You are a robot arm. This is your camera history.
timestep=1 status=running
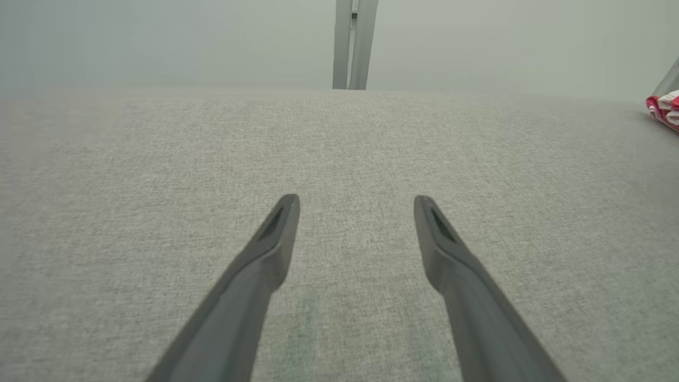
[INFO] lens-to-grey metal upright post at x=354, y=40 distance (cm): 60.1
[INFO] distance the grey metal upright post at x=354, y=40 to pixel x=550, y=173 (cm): 50.5
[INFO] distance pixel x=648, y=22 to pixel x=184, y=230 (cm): 111.0
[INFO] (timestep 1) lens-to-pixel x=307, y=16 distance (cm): 56.3
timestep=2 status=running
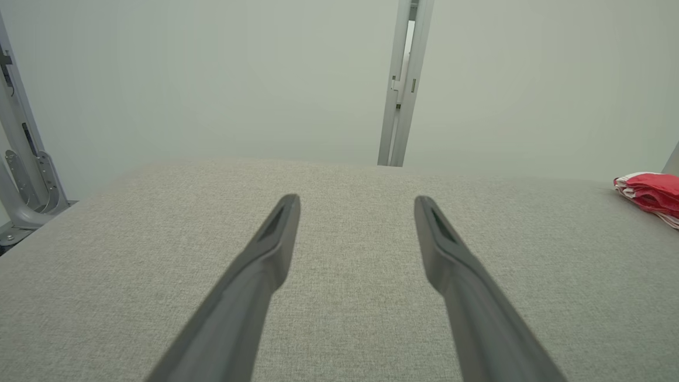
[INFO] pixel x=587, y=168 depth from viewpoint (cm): 90.1
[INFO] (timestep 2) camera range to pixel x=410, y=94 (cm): 78.0
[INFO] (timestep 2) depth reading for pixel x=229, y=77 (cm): 76.2
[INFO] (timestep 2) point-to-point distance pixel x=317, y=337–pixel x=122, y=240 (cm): 24.0
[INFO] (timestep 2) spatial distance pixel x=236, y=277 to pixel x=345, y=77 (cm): 77.3
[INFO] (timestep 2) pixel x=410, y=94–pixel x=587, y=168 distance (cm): 66.7
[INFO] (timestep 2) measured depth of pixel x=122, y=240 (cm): 30.8
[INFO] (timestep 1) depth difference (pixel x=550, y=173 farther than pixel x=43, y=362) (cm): 11.6
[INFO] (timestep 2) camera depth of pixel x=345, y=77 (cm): 76.7
